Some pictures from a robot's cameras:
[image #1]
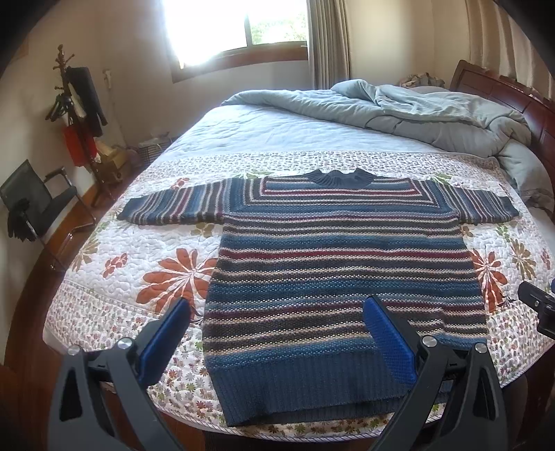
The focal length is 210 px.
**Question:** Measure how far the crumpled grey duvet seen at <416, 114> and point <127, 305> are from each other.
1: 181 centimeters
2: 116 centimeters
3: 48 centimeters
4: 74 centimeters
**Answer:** 2

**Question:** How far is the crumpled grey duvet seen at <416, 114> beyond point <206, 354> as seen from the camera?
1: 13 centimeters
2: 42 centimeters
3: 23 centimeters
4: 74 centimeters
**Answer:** 2

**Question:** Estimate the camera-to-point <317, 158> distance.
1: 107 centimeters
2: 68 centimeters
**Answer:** 2

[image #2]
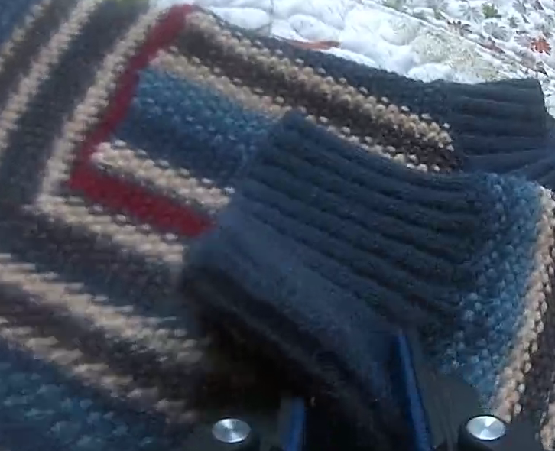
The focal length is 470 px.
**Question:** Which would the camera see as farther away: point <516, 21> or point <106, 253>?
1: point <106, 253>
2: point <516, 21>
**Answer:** 2

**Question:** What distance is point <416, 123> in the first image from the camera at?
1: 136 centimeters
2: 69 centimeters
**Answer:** 2

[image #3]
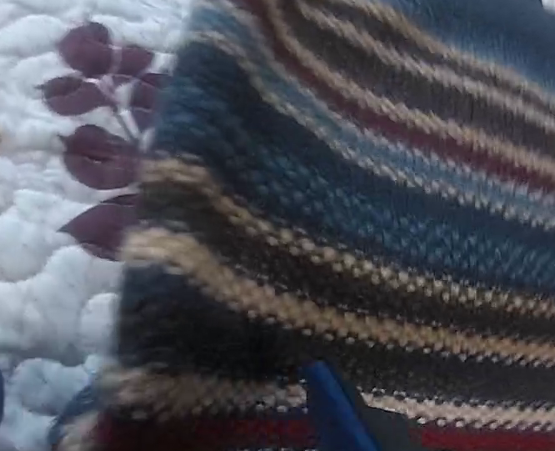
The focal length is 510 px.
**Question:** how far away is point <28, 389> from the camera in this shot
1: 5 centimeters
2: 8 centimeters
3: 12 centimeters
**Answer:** 3

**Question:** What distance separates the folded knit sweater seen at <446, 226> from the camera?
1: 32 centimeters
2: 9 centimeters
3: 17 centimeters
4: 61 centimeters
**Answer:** 3

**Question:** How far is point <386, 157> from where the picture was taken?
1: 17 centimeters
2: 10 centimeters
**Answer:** 1

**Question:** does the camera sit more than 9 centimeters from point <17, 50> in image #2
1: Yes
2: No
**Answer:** 1

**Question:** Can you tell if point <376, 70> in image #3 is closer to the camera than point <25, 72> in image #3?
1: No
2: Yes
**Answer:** 1

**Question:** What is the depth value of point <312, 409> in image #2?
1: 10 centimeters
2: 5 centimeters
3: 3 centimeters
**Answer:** 1

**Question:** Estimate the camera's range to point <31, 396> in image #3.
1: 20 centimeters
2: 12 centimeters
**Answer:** 2

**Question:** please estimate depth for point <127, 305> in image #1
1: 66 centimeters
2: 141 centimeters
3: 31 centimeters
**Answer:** 3

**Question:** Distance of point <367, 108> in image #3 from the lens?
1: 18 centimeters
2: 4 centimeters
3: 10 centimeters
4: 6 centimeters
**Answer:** 1

